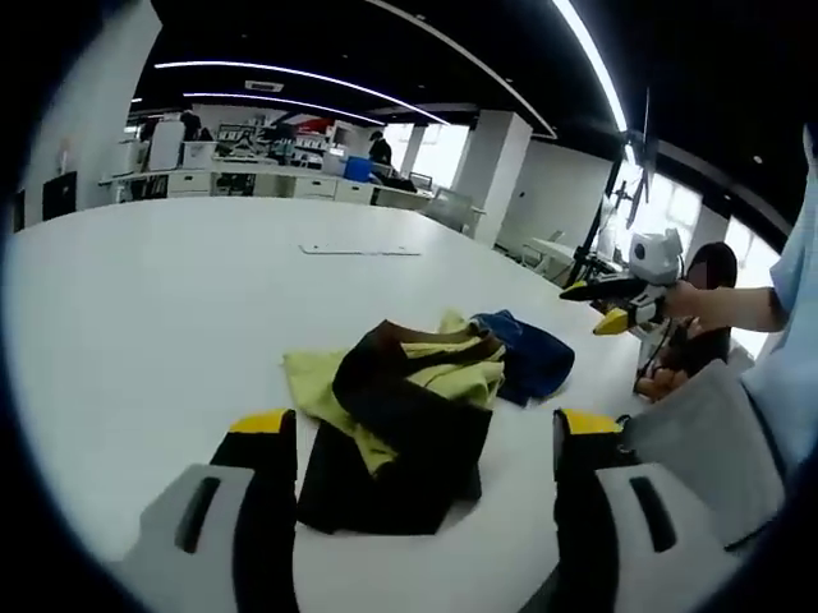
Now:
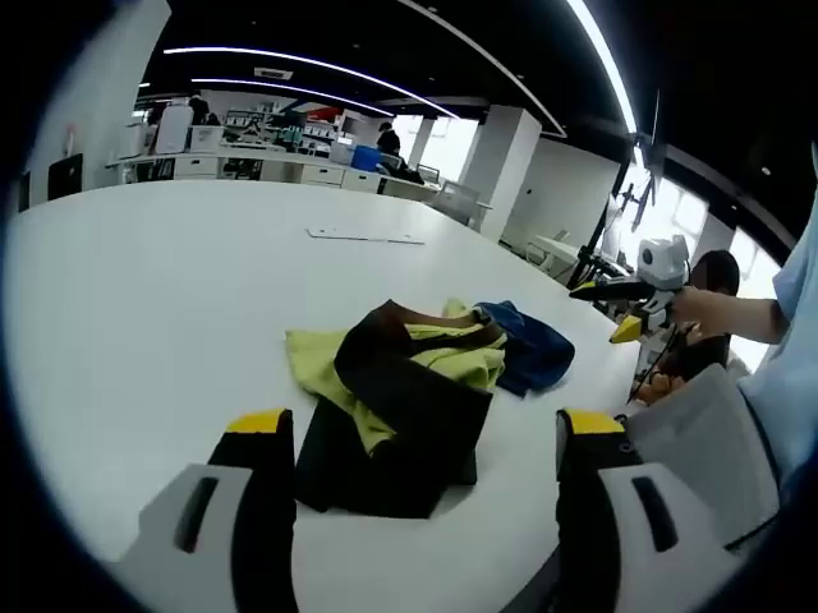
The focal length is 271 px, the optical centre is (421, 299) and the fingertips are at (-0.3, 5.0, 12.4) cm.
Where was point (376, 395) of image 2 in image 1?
[376, 417]
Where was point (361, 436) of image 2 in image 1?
[363, 458]
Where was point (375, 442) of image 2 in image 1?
[378, 464]
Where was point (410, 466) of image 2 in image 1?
[414, 485]
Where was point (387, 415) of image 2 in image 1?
[389, 437]
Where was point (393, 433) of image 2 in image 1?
[394, 455]
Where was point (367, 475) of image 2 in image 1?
[372, 497]
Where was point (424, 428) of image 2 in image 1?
[426, 448]
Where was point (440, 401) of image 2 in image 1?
[440, 421]
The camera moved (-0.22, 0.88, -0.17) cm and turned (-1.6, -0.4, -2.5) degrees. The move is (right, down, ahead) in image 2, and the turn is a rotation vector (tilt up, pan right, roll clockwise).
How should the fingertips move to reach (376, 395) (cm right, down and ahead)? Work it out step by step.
Same point in image 1: (376, 417)
Lens distortion: too large to triangulate
Estimated depth ≈ 17.7 cm
Right of the camera ≈ -3.1 cm
Down from the camera ≈ 6.6 cm
Offset = (right, down, depth) - fingertips = (-3.1, 6.6, 17.7) - (-0.3, 5.0, 12.4) = (-2.8, 1.6, 5.3) cm
Is that point where the fingertips would close? no
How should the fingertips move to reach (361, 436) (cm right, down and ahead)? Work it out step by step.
Same point in image 1: (363, 458)
Lens distortion: too large to triangulate
Estimated depth ≈ 16.9 cm
Right of the camera ≈ -4.2 cm
Down from the camera ≈ 9.6 cm
Offset = (right, down, depth) - fingertips = (-4.2, 9.6, 16.9) - (-0.3, 5.0, 12.4) = (-3.9, 4.6, 4.5) cm
Is that point where the fingertips would close? no
